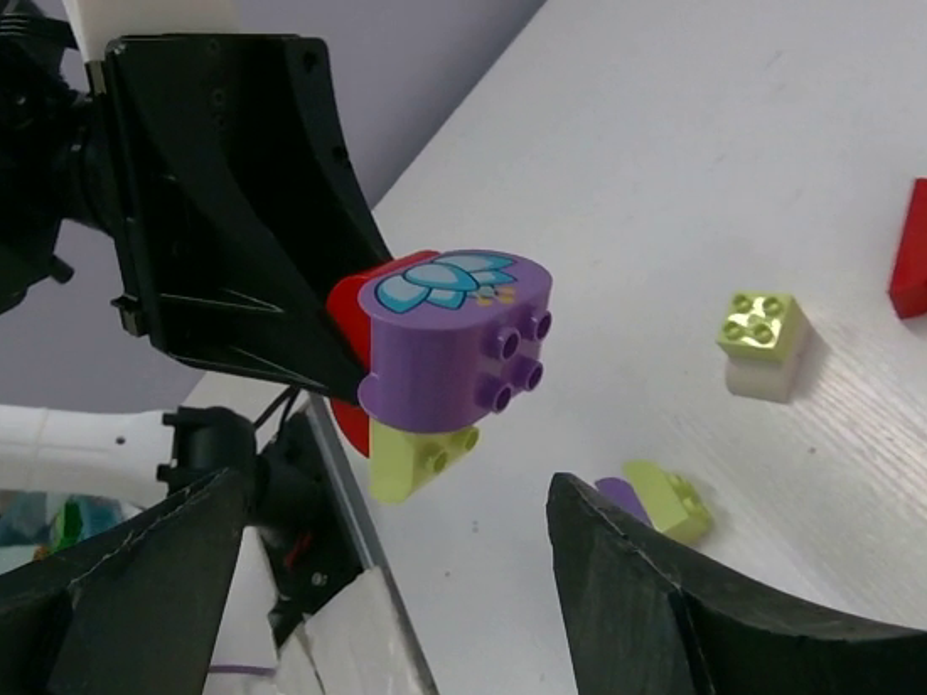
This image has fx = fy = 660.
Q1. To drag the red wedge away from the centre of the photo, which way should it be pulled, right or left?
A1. right

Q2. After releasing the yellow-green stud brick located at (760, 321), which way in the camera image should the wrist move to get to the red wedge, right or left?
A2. right

